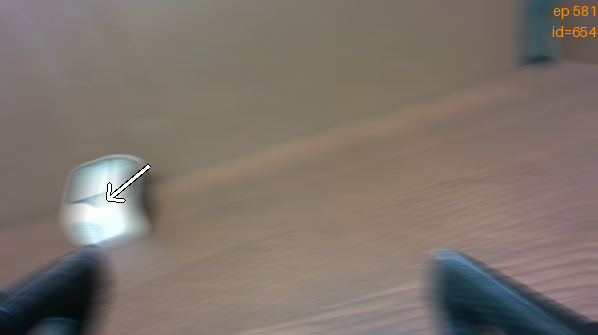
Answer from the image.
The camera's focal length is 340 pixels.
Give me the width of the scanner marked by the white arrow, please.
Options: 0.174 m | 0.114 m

0.114 m

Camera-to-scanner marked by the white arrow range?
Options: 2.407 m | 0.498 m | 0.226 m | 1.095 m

0.498 m

